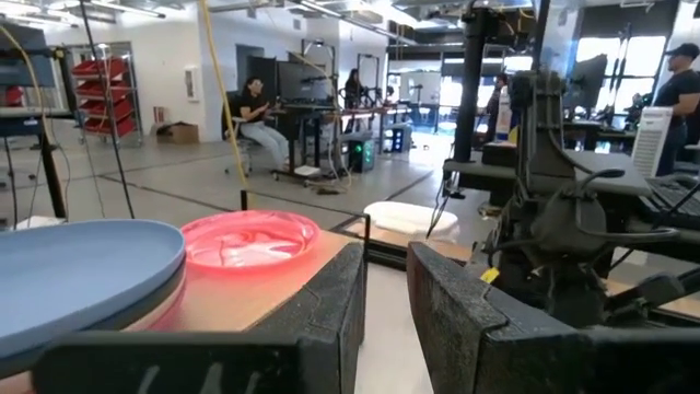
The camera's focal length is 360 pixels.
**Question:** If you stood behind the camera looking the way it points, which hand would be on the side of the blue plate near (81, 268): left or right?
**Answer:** Left

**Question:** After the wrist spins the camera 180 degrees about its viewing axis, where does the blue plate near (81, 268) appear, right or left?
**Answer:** Right

